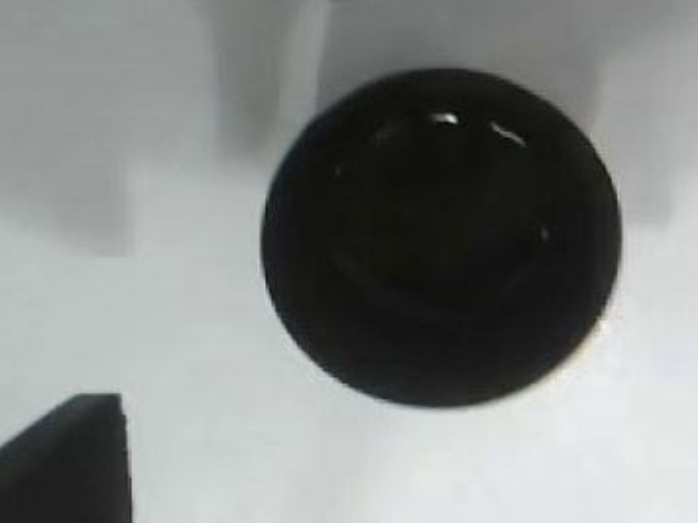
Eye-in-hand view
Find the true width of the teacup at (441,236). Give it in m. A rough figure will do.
0.06 meters.
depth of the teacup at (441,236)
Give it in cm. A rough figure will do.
17 centimeters.
